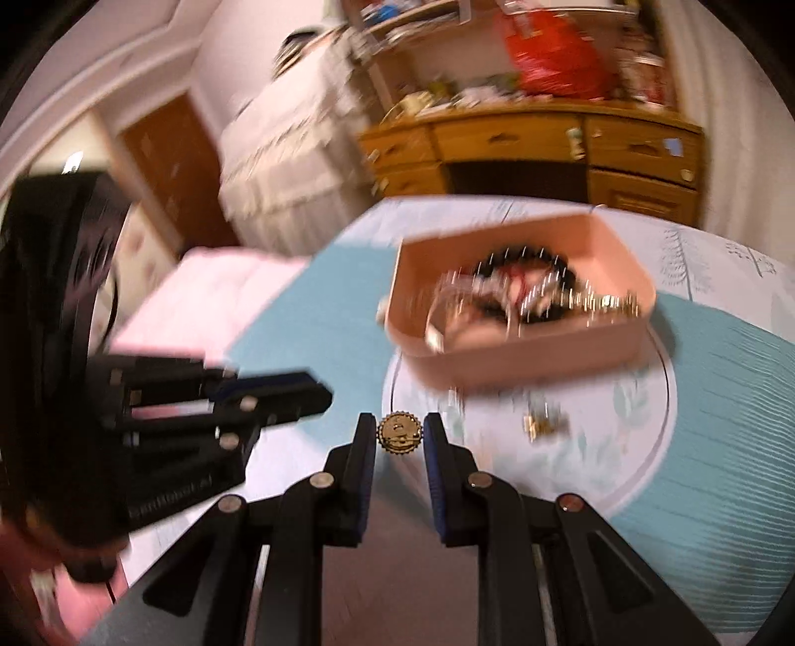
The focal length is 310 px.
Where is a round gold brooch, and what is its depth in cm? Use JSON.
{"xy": [398, 434], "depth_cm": 12.0}
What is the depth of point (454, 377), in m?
0.18
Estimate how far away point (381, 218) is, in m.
0.43
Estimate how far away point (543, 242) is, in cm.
23.2
